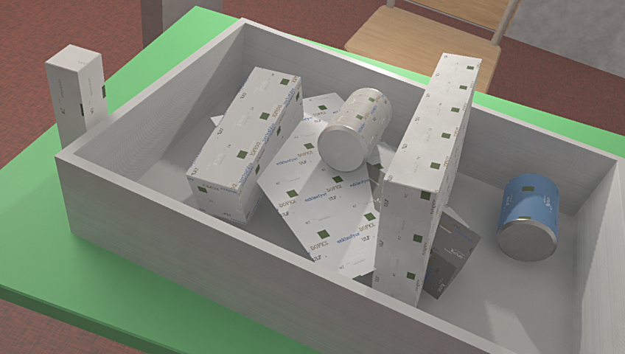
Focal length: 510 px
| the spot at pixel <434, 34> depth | 1682 mm. |
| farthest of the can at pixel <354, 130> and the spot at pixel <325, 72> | The spot at pixel <325, 72>. |
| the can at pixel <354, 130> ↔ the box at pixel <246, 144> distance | 129 mm. |
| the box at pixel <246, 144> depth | 597 mm. |
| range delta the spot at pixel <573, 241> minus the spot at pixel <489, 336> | 142 mm. |
